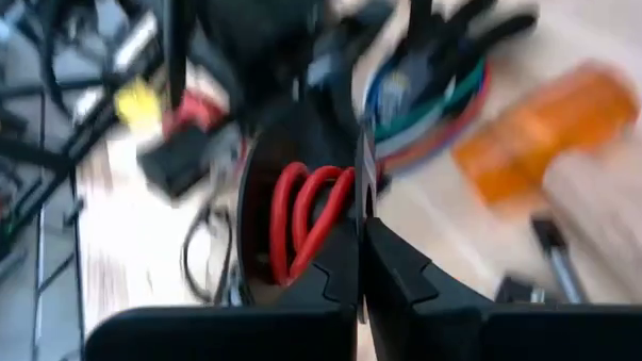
Of the red coil at 329,216 and the surface at 424,102, the camera is closer to the red coil at 329,216.
The Euclidean distance from the red coil at 329,216 to the surface at 424,102 measures 7.8 inches.
The additional distance from the camera to the surface at 108,203, beyond the surface at 528,98, is 12.7 inches.
The surface at 603,187 has a depth from the camera of 7.3 inches.
